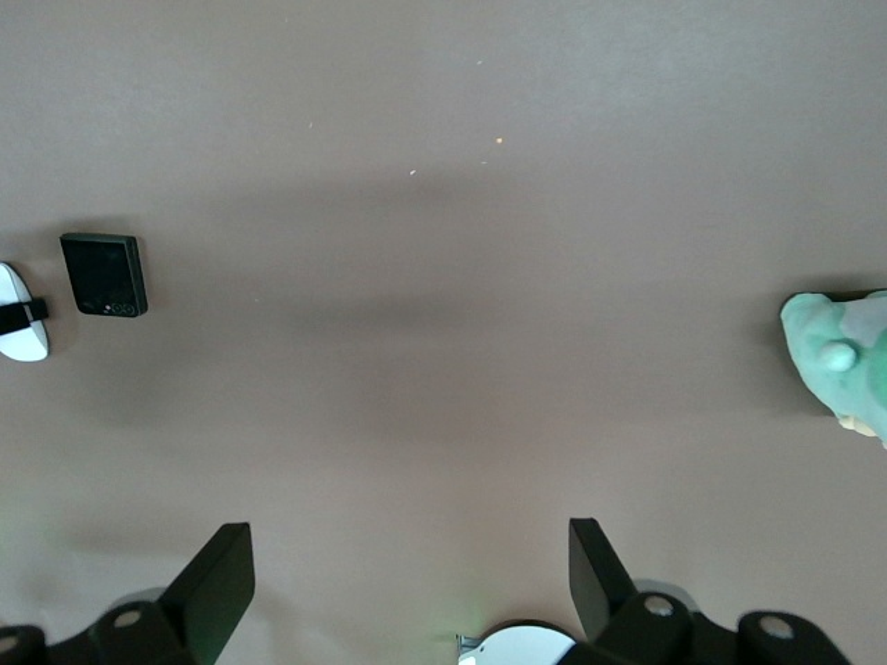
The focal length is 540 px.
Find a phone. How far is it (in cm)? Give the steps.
Location: (104, 275)
Edges: (98, 235), (111, 315)
Span in the image = √((111 - 98)² + (315 - 235)²) = 81 px
Physical span ≈ 8.4 cm
Distance = focal length · physical span / span in the image = 540 · 8.4 / 81 = 56.0 cm
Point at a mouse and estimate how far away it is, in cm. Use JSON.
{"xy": [17, 333], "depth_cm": 58.3}
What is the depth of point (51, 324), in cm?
58.7
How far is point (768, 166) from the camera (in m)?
0.434
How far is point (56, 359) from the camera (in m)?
0.605
